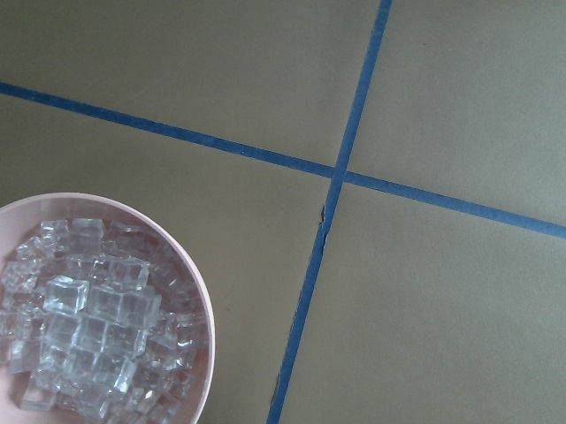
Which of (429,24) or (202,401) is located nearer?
(202,401)

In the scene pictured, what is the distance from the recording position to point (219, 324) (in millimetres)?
361

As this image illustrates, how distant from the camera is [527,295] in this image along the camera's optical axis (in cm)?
35.3

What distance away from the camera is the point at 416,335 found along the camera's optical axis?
35.5cm

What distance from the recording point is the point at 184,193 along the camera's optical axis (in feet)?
1.208

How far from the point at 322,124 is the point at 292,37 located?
0.084m

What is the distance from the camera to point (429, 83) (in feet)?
1.195

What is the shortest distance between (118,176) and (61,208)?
0.261 ft

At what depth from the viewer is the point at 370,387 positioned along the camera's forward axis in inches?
13.92

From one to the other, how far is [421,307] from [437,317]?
16mm

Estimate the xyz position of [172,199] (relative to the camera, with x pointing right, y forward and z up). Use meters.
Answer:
(-0.100, 0.368, 0.010)

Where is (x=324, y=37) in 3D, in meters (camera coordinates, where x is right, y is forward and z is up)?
(0.036, 0.370, 0.157)

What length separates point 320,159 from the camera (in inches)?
14.37

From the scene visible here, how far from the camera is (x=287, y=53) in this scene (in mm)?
371

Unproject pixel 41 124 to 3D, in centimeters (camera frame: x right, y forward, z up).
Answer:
(-22.4, 37.7, 7.9)

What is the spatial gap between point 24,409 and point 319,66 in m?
0.370

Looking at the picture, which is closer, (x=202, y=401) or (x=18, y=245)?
(x=202, y=401)

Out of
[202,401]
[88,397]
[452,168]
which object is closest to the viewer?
[202,401]

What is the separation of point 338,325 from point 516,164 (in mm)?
211

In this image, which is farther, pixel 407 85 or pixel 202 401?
pixel 407 85

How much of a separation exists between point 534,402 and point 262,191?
0.974 ft

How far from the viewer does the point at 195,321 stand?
30.4 cm

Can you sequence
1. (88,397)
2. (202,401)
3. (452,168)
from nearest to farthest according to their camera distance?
(202,401), (88,397), (452,168)
